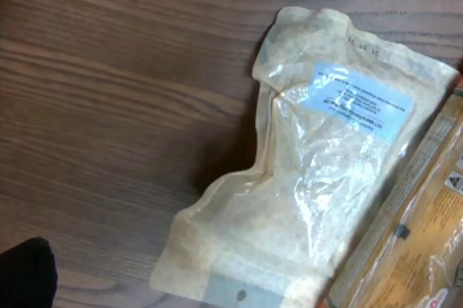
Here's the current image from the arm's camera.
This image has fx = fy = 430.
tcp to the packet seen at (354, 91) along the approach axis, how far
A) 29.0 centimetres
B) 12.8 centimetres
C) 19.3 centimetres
C) 19.3 centimetres
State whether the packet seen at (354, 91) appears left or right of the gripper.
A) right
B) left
A) right
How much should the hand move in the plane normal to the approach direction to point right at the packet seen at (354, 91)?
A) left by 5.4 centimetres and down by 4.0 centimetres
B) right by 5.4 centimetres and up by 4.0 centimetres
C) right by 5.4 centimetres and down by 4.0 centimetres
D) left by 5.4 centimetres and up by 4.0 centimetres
C) right by 5.4 centimetres and down by 4.0 centimetres
